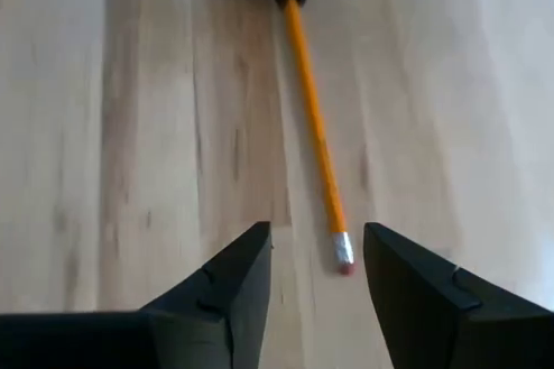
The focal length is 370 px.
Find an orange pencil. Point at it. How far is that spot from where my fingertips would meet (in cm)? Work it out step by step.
Where the fingertips would meet: at (324, 237), depth ≈ 10.9 cm
Orange pencil: at (338, 222), depth ≈ 18.3 cm
Forward = object depth - fingertip depth = 18.3 - 10.9 = 7.4 cm
Right of the fingertips ≈ 1.4 cm
Down from the fingertips ≈ 0.5 cm
Straight-line distance = sqrt(forward^2 + right^2 + down^2) = sqrt(7.4^2 + 1.4^2 + 0.5^2) = 7.5 cm
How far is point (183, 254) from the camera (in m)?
0.167
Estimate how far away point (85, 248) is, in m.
0.160
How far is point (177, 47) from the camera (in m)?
0.191
